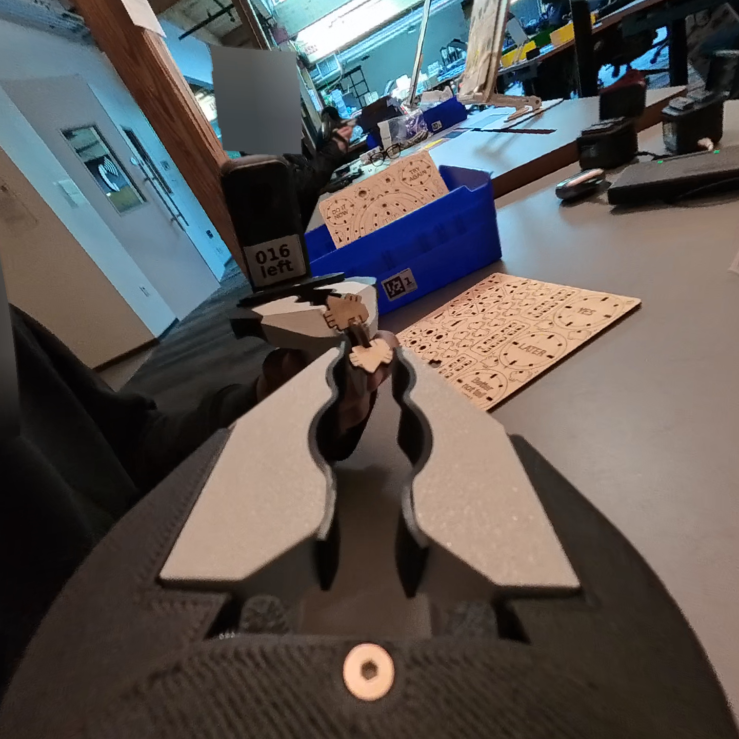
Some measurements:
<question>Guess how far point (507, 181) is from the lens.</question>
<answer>The depth of point (507, 181) is 75.3 centimetres.</answer>
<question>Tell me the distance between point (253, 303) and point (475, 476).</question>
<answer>The distance from point (253, 303) to point (475, 476) is 21.0 centimetres.</answer>
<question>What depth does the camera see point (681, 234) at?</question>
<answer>The camera sees point (681, 234) at a depth of 39.7 centimetres.</answer>
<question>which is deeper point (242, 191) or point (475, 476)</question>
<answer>Of point (242, 191) and point (475, 476), the more distant from the viewpoint is point (242, 191).</answer>
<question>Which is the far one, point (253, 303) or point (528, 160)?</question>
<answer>Given point (253, 303) and point (528, 160), the farther one from the lens is point (528, 160).</answer>
